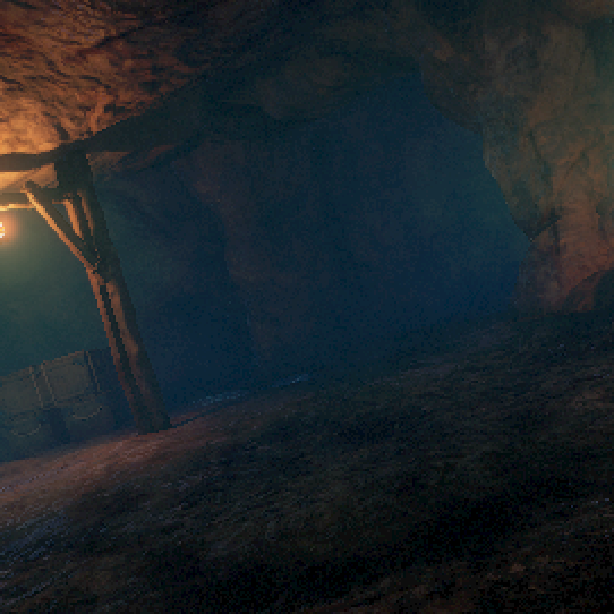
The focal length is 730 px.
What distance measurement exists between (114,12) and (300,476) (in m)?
5.05

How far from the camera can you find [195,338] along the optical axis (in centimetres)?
1761

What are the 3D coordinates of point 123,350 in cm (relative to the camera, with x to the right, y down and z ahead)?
(-302, 77, 1170)

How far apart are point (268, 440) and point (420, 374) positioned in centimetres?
212

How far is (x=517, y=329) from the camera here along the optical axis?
10.8m

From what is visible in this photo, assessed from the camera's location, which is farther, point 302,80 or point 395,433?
point 302,80

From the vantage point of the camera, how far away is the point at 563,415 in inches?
204

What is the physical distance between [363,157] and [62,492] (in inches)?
450

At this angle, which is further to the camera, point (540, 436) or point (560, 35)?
point (560, 35)

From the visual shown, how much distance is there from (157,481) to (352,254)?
36.0ft

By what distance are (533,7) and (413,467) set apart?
8.36m

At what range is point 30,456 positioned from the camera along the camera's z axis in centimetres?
1359

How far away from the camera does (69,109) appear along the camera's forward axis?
10292mm

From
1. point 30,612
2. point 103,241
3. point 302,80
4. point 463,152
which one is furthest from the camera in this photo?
point 463,152

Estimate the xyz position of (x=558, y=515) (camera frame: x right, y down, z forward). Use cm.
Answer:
(115, 98, 330)

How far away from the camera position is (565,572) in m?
2.40

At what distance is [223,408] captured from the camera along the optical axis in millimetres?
12101

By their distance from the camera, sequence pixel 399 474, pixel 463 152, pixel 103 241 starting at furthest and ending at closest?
pixel 463 152 > pixel 103 241 > pixel 399 474

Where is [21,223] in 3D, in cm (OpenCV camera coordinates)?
(-670, -185, 1698)

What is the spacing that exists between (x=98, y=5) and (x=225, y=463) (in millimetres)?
4705

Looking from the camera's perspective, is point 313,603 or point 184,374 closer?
point 313,603

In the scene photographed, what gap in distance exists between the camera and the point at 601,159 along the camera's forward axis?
35.9ft

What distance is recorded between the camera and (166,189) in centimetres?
1617
